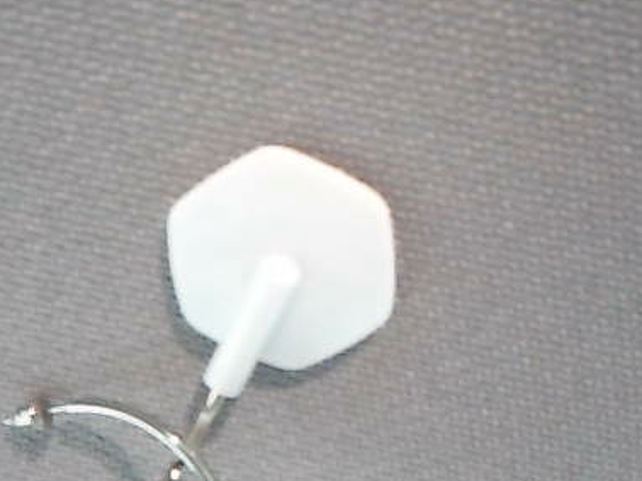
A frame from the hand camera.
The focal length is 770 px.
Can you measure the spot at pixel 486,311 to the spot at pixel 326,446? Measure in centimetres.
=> About 3 centimetres.
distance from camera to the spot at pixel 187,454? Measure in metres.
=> About 0.12 metres.
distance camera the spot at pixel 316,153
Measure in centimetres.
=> About 10 centimetres.
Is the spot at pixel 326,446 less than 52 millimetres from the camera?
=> No.
